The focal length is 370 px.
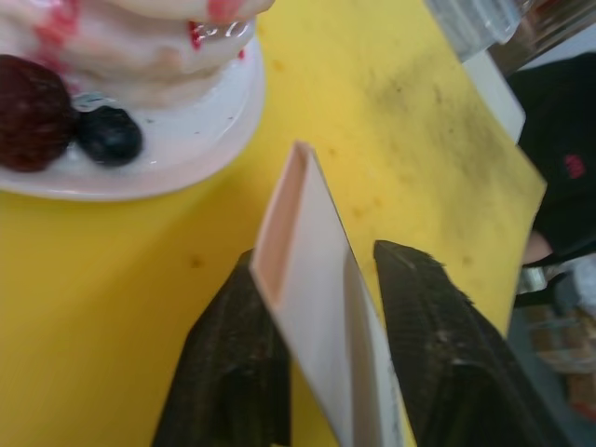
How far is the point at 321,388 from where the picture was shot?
0.205ft

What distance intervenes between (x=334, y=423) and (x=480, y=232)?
0.559ft

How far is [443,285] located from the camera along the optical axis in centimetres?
6.8

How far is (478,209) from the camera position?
212 mm

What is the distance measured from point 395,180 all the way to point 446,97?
0.118 meters

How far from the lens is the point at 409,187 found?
17.2cm

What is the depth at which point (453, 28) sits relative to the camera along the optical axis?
30.8 centimetres

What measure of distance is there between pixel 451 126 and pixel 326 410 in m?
0.217

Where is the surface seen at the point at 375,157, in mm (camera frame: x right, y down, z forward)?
(34, -30, 164)

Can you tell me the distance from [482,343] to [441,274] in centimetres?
1.6

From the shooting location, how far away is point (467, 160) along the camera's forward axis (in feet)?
0.755

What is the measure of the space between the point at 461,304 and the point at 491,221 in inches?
6.96

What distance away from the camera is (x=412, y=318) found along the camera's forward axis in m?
0.066

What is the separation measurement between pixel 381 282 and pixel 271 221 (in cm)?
3.8

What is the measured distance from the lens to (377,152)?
0.166 meters

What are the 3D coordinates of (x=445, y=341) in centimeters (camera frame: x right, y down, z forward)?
(2.3, 1.9, 5.8)

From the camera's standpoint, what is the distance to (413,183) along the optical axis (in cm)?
17.6

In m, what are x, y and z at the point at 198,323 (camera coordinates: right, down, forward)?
(-0.018, 0.018, 0.065)
